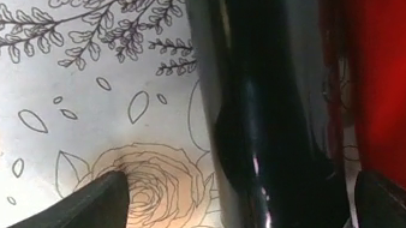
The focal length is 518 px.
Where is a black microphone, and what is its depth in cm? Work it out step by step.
Pixel: (267, 55)
Edge pixels: (206, 111), (327, 94)
Apparent size = √((327 - 206)² + (111 - 94)²) = 122 px
True size ≈ 2.7 cm
Depth = focal length × true size / apparent size = 518 × 2.7 / 122 = 11.5 cm
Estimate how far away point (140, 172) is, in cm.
15.2
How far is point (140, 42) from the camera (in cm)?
13.5
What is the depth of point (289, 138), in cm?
11.2
